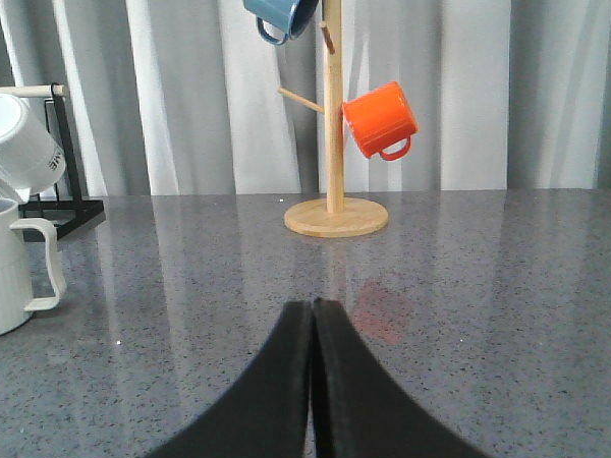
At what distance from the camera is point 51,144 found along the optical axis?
61.1 centimetres

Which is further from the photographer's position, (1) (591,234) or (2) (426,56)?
(2) (426,56)

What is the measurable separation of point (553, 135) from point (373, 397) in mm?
745

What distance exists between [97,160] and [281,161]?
291 millimetres

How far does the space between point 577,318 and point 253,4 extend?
1.488ft

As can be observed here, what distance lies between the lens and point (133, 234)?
2.045ft

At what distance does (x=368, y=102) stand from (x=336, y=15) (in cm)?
9.9

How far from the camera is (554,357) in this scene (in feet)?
1.127

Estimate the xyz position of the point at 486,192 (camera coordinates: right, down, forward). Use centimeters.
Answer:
(26.5, -5.3, 73.3)

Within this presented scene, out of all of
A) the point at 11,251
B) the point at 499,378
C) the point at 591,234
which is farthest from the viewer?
the point at 591,234

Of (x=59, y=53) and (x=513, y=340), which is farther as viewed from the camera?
(x=59, y=53)

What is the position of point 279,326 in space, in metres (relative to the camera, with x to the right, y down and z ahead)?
(-0.005, 0.019, 0.100)

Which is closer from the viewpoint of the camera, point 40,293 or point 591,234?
point 40,293

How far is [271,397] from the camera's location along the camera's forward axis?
75 millimetres

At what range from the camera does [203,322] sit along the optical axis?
1.354 feet

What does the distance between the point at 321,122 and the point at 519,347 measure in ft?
1.558

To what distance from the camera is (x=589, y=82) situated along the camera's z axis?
68.2cm

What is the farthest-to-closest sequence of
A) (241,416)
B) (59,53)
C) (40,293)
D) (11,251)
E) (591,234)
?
(59,53), (591,234), (40,293), (11,251), (241,416)

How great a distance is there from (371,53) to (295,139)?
17.0 centimetres

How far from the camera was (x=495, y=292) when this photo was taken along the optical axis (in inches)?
17.20

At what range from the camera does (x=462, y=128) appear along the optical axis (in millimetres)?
716

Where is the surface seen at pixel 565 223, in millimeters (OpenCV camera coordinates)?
(308, -7, 595)

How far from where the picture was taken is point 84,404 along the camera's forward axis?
0.322 m
